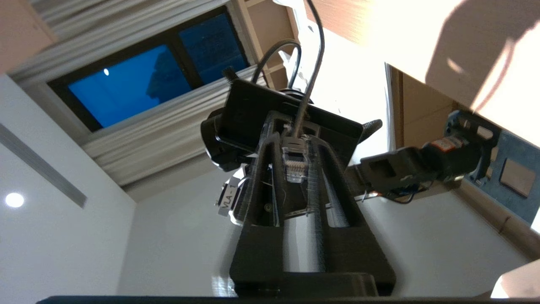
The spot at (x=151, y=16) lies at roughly two hundred forty-five centimetres from the camera.
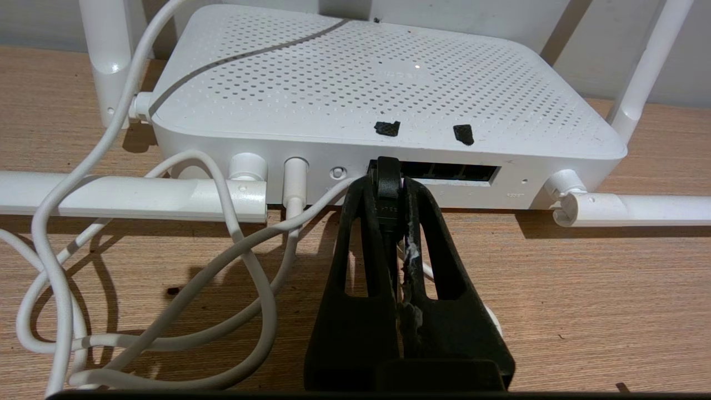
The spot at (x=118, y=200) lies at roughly eleven centimetres from the camera.
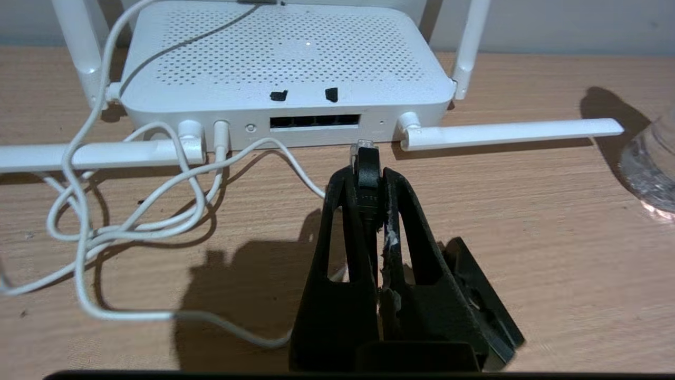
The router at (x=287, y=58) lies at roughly twenty-two centimetres from the camera.
